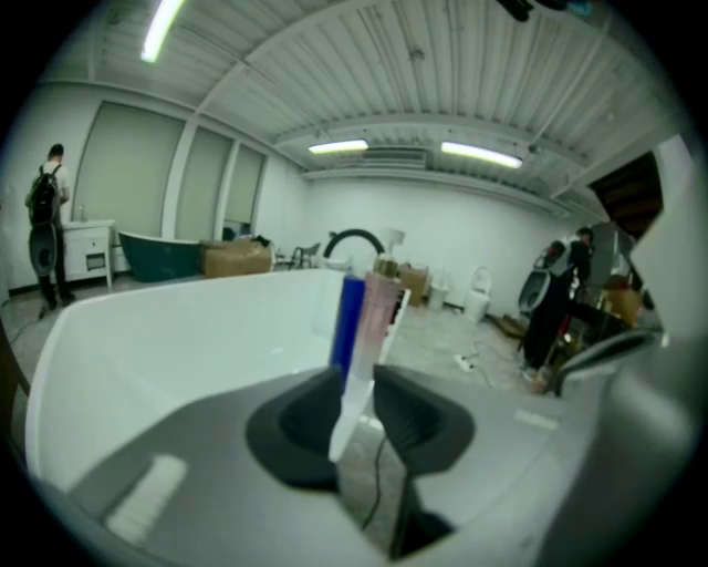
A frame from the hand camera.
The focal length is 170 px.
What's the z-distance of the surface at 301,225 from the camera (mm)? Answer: about 4218 millimetres
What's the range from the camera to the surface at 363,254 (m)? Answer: about 3.598 metres
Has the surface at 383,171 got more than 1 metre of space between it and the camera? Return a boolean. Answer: true
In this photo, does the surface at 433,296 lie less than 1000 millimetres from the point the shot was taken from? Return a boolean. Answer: false
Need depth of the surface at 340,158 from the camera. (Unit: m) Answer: about 3.187 metres
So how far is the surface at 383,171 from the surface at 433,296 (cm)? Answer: about 261.8 centimetres
